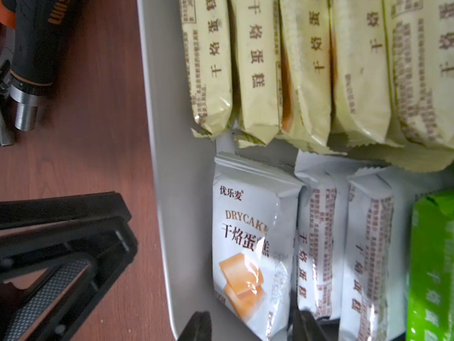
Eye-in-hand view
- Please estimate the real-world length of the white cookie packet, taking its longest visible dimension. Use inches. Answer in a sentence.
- Measured along its longest side, the white cookie packet is about 2.9 inches.
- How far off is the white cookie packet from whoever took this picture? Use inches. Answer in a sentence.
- The depth of the white cookie packet is 4.8 inches.
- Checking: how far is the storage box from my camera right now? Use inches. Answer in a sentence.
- Seen from the camera, the storage box lies at a depth of 4.8 inches.
